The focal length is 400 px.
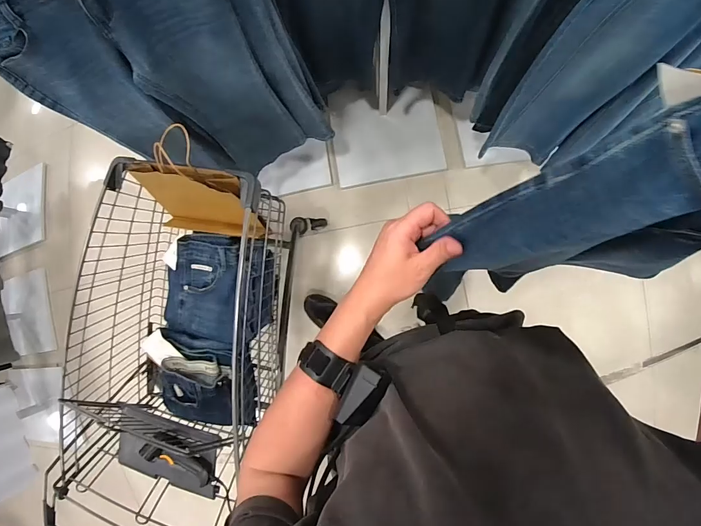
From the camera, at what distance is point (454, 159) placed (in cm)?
146.2

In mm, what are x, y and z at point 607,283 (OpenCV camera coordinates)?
(1066, 96, 1405)

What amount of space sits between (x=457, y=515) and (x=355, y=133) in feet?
4.663

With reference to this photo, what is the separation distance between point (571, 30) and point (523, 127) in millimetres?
440

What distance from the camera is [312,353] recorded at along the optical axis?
394 mm

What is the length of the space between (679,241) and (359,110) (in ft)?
4.324

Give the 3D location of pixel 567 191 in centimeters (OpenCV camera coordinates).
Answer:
(14.4, -4.9, 23.5)

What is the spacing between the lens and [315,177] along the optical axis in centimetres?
147.1

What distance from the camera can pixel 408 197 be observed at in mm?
1473

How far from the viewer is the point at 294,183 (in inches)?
57.46

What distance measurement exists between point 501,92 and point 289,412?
34.99 inches

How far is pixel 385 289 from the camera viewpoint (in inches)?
15.26

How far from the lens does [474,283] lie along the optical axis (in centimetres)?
141.9

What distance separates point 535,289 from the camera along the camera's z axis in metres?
1.414

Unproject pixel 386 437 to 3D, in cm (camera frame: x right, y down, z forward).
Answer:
(2.5, 14.7, 31.1)

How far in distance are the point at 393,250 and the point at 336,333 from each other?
3.94 inches

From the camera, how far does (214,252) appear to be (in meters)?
0.885
